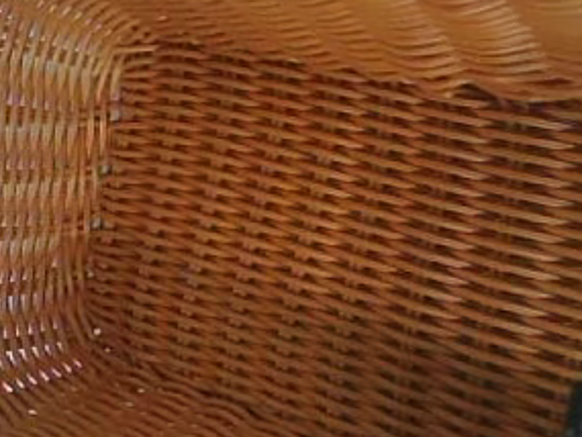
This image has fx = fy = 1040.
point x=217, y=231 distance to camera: 36cm
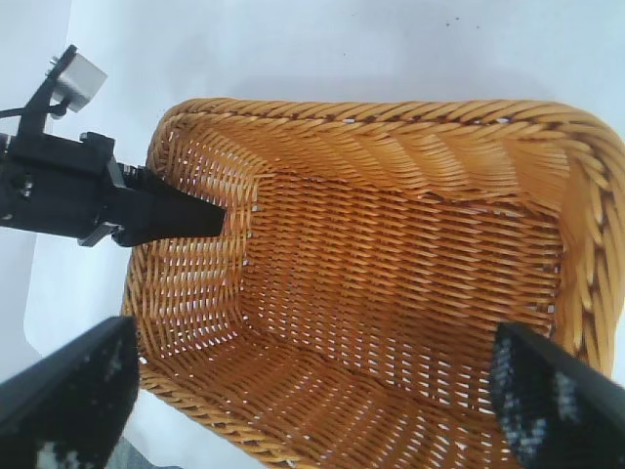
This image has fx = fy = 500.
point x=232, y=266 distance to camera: 38cm
